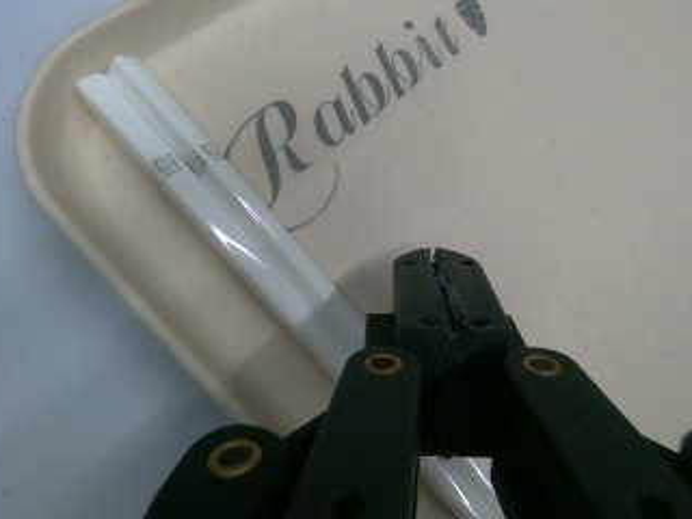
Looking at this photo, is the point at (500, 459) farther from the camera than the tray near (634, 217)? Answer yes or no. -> no
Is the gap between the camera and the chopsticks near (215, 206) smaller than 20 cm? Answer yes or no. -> yes
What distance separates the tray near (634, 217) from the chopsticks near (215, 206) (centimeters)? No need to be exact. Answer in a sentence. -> Measured point to point, the tray near (634, 217) and the chopsticks near (215, 206) are 11 cm apart.
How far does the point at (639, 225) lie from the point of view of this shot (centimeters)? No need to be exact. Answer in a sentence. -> Seen from the camera, the point at (639, 225) lies at a depth of 12 cm.
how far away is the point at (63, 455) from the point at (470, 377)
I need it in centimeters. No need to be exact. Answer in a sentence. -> The vector from the point at (470, 377) to the point at (63, 455) has a length of 8 cm.
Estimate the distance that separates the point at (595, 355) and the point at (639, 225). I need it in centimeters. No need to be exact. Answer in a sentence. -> The distance separating the point at (595, 355) and the point at (639, 225) is roughly 4 cm.
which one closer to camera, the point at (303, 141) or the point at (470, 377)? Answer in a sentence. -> Of the point at (303, 141) and the point at (470, 377), the one in front from the camera's view is the point at (470, 377).
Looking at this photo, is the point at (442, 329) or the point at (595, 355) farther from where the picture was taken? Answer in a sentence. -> Of the pair the point at (442, 329) and the point at (595, 355), the one farther out is the point at (595, 355).
